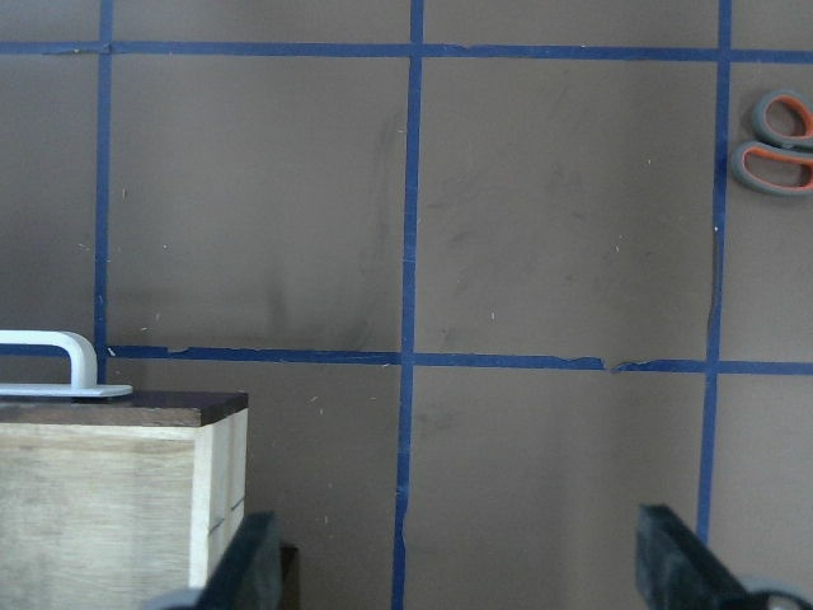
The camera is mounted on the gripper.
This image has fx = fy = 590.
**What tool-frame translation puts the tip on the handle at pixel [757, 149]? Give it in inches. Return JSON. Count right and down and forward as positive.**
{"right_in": 9.7, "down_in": -5.7, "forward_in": 11.7}

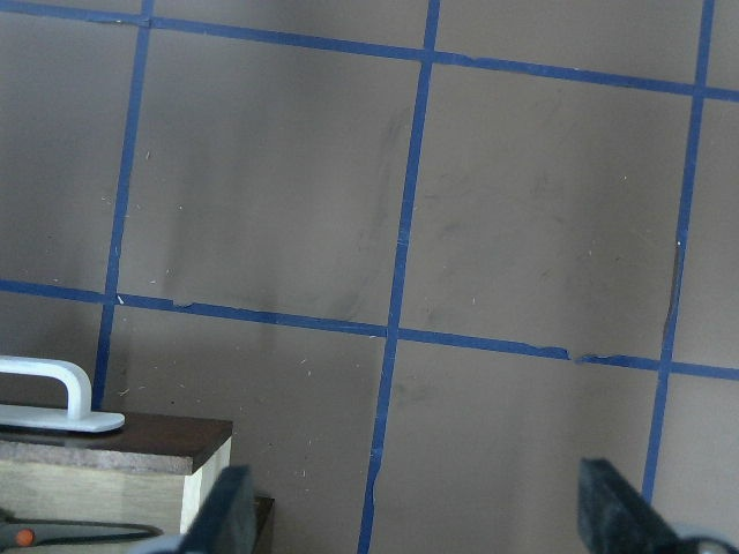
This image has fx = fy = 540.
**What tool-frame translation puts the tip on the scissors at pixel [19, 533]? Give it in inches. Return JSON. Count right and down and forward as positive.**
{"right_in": -9.2, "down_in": 4.7, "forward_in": 6.2}

